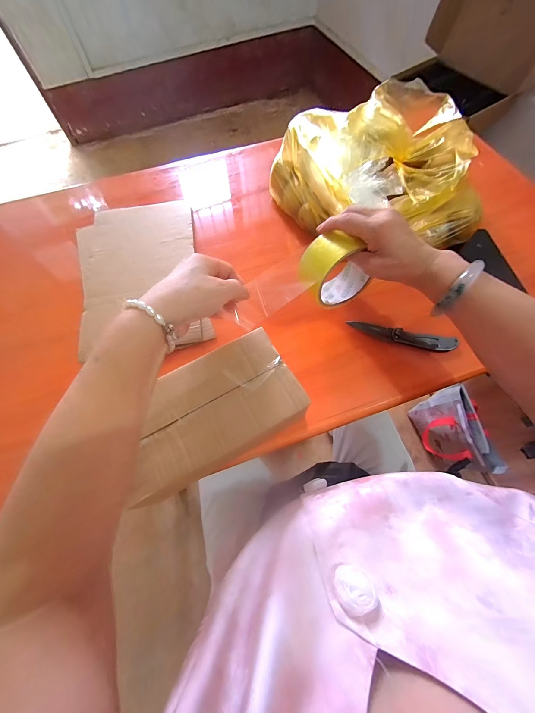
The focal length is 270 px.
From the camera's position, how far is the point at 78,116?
1.660 metres

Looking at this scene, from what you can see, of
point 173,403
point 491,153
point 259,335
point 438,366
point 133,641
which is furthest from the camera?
point 133,641

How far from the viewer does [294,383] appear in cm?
30.0

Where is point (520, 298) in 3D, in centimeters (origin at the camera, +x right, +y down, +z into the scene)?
(24.3, -5.5, 25.9)

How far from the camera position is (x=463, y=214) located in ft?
1.375

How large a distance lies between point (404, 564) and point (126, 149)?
7.545 feet

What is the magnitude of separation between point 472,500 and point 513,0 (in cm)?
163.1

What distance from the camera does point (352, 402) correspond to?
0.362 metres

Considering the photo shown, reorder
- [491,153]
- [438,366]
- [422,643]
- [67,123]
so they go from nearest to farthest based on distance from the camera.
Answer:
[422,643] < [438,366] < [491,153] < [67,123]

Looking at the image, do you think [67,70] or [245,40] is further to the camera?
[245,40]

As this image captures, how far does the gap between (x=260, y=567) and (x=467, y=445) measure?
0.847 meters

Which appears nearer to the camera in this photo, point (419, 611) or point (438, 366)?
point (419, 611)

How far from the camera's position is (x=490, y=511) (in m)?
0.219

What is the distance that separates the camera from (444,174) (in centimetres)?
39.3

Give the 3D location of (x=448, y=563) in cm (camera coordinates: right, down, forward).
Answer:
(13.2, 15.1, 19.7)

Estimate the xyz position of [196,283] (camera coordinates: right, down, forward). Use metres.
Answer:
(-0.062, -0.064, 0.234)

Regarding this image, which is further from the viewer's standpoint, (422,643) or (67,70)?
(67,70)

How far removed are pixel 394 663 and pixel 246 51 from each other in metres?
2.738

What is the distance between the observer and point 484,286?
27.9cm

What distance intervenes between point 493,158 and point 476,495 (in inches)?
26.22

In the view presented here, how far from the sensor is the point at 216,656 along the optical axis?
0.159m

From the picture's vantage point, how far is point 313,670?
0.166 m

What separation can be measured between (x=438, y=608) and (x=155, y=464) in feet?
0.820
